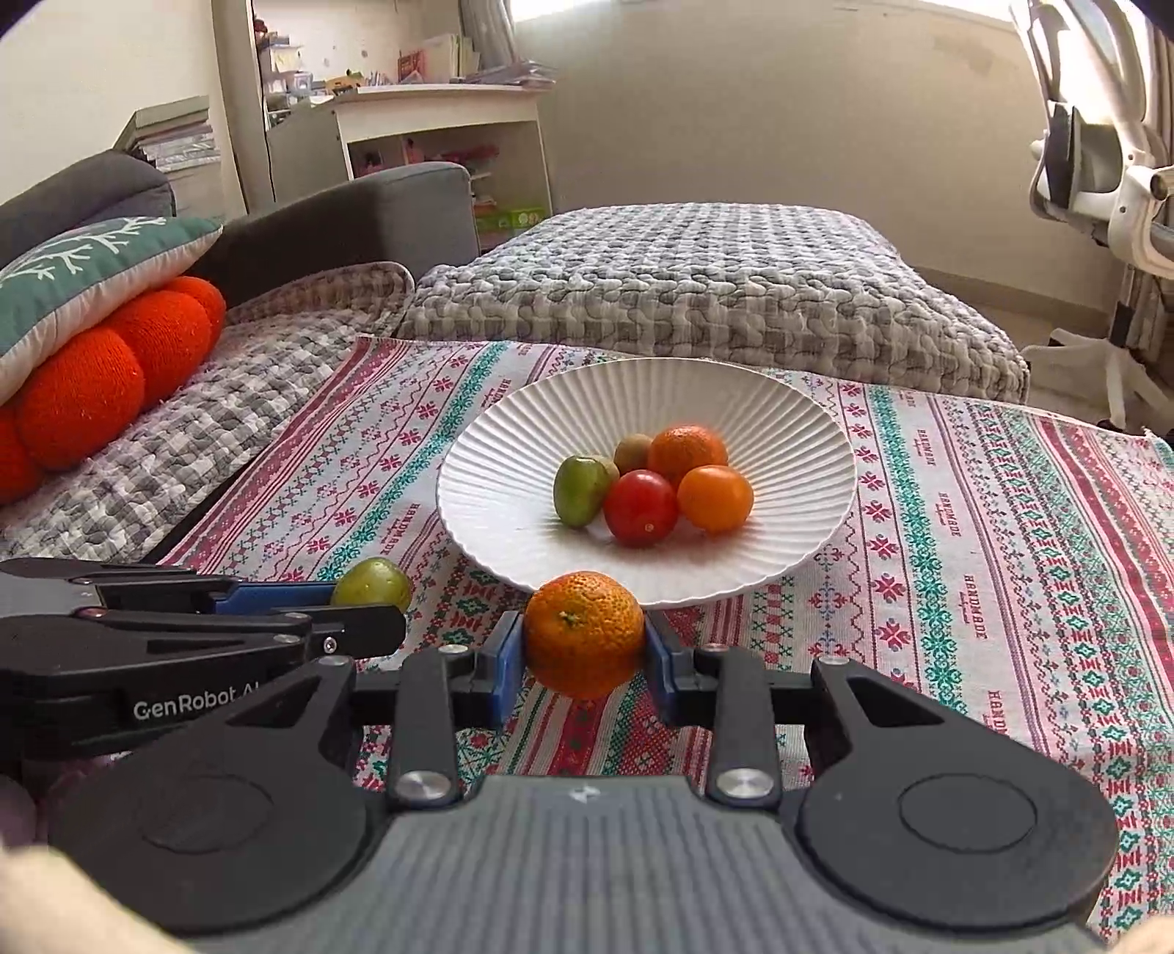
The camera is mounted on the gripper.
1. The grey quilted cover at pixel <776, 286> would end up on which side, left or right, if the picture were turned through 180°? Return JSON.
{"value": "left"}
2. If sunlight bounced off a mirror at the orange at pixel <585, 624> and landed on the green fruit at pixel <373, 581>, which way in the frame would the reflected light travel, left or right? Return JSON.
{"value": "left"}
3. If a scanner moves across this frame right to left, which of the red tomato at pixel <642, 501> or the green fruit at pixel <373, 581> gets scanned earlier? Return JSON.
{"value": "the red tomato"}
